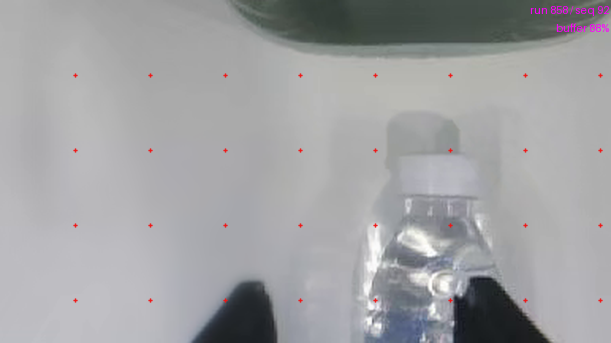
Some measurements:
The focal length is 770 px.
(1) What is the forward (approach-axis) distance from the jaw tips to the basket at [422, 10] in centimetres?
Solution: 23.1 centimeters.
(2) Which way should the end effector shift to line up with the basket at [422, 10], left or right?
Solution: Right.
